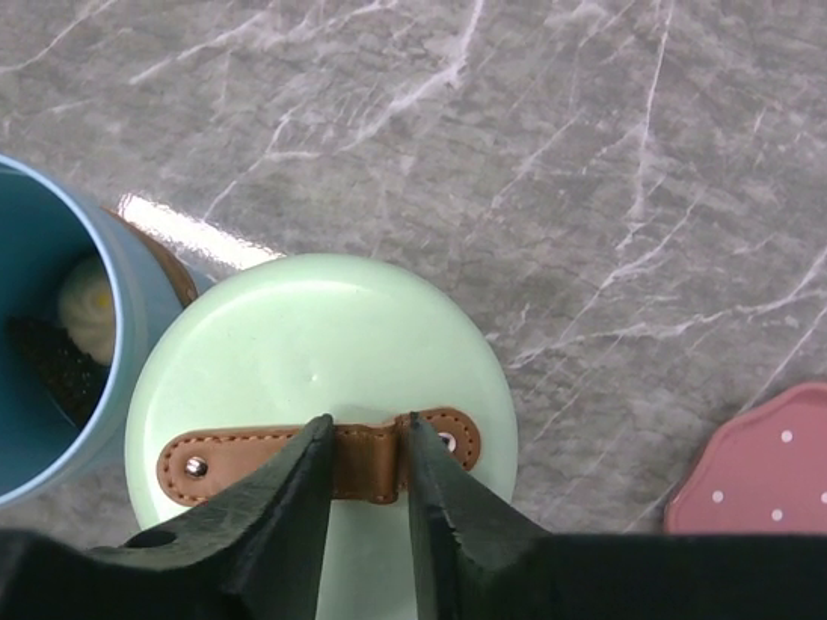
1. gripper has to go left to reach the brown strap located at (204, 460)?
Yes
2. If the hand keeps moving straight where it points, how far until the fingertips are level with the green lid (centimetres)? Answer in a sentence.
I'd say 2.3 centimetres.
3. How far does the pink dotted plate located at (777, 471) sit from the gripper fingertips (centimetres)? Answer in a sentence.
The pink dotted plate is 28.4 centimetres away.
